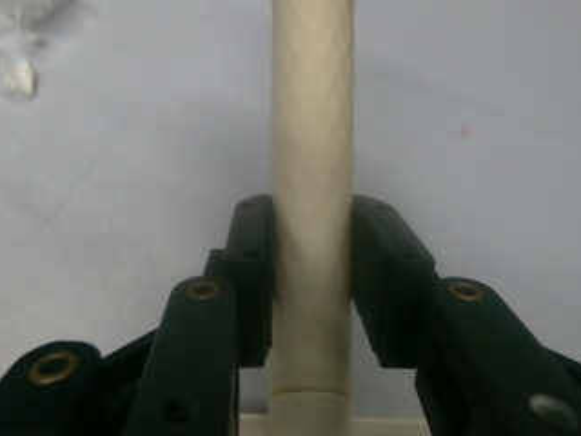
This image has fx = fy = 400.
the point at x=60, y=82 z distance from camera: 17.4 centimeters.
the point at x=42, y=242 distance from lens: 14.2 centimeters.
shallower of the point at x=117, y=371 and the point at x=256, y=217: The point at x=117, y=371.
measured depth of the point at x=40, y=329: 13.0 centimeters.
